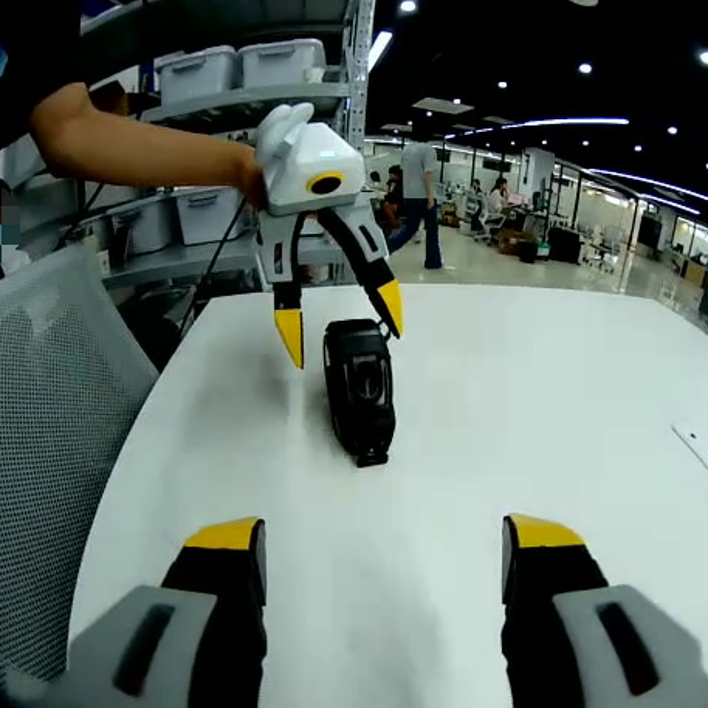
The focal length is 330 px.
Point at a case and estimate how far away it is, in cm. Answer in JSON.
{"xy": [358, 386], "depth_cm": 22.6}
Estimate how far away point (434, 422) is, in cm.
28.5
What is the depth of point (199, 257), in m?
0.928
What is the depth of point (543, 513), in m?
0.202
